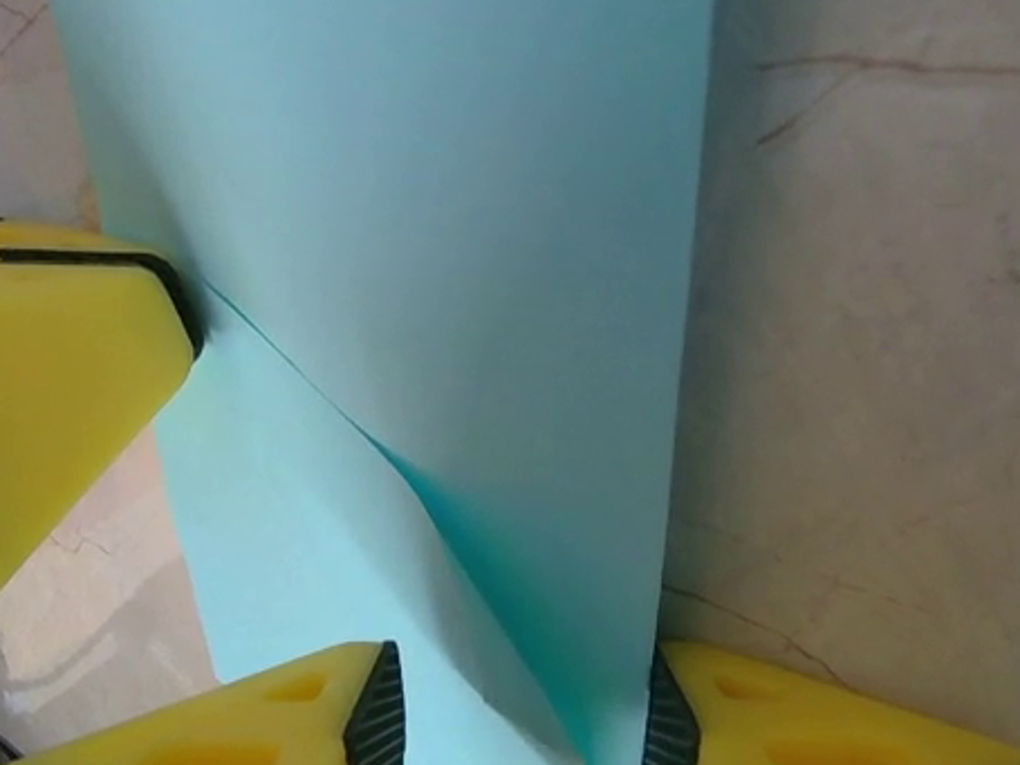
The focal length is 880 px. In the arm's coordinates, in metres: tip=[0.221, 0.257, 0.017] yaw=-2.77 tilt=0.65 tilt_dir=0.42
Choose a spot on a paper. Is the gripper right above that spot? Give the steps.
Paper: pixel (388, 52)
Spot straight below the gripper: (559, 642)
Gap right in the picture: about -0.019 m
Gap up in the picture: about 0.061 m
Picture right, in the arm's axes = (cos(yaw), sin(yaw)) = (cos(-2.77), sin(-2.77)) = (-0.932, -0.363)
Picture up, in the arm's axes = (-sin(yaw), cos(yaw)) = (0.363, -0.932)
Move = gap right * picture right + gap up * picture up = -0.019 * (-0.932, -0.363) + 0.061 * (0.363, -0.932) = (0.040, -0.050) m
New position = tip + move = (0.221, 0.257) + (0.040, -0.050) = (0.261, 0.207) m
Length of the move = sqrt(0.040^2 + (-0.050)^2) = 0.064 m
Lined up (within 0.02 m)? 0.064 >= 0.02, so no
